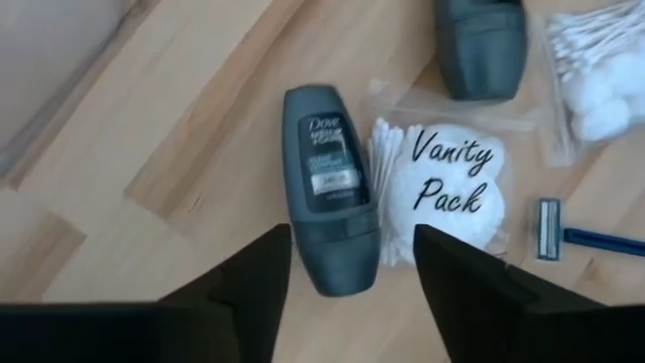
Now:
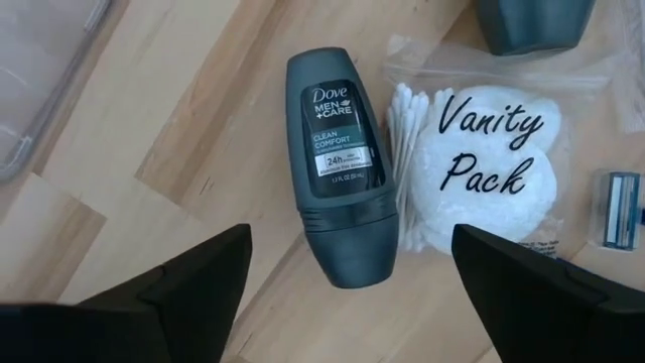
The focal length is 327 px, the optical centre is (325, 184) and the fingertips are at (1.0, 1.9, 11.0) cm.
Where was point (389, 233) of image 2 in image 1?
[372, 246]
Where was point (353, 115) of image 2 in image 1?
[343, 142]
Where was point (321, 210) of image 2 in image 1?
[316, 223]
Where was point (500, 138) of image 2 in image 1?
[461, 166]
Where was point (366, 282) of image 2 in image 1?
[353, 290]
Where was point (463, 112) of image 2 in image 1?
[431, 144]
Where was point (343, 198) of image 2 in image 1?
[335, 213]
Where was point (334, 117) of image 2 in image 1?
[328, 143]
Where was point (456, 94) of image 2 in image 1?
[425, 129]
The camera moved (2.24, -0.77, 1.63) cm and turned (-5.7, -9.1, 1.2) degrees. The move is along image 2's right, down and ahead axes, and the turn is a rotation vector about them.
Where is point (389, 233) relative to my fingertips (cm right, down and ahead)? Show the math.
Match in image 1: (372, 246)
Lens distortion: small
With the camera's turn undone = (372, 246) rotated by (5.7, 9.1, -1.2) degrees = (427, 213)
Disparity in x = 427 - 389 = 38 px
Pixels from centre = 427 - 325 = 102 px
Depth = (focal length · move right - pixels from centre · move ahead) / disparity = (327 · 2.24 - 102 · 1.63) / 38 = (732.48 - 166.26) / 38 = 566.22 / 38 = 14.9 cm
Right of the camera = (x - centre x) · depth / focal length = (389 - 325) · 14.9 / 327 = 2.9 cm
Down from the camera = (y - centre y) · depth / focal length = (233 - 184) · 14.9 / 327 = 2.2 cm
Offset = (right, down, depth) - fingertips = (2.9, 2.2, 14.9) - (1.0, 1.9, 11.0) = (1.9, 0.3, 3.9) cm
Is that point where the fingertips would close? no
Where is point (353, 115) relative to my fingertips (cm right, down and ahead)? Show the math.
Match in image 1: (343, 142)
Lens distortion: small
With the camera's turn undone = (343, 142) rotated by (5.7, 9.1, -1.2) degrees = (396, 106)
Disparity in x = 396 - 353 = 43 px
Pixels from centre = 396 - 325 = 71 px
Depth = (focal length · move right - pixels from centre · move ahead) / disparity = (327 · 2.24 - 71 · 1.63) / 43 = (732.48 - 115.73) / 43 = 616.75 / 43 = 14.3 cm
Right of the camera = (x - centre x) · depth / focal length = (353 - 325) · 14.3 / 327 = 1.2 cm
Down from the camera = (y - centre y) · depth / focal length = (115 - 184) · 14.3 / 327 = -3.0 cm
Offset = (right, down, depth) - fingertips = (1.2, -3.0, 14.3) - (1.0, 1.9, 11.0) = (0.2, -4.9, 3.3) cm
Is that point where the fingertips would close? no
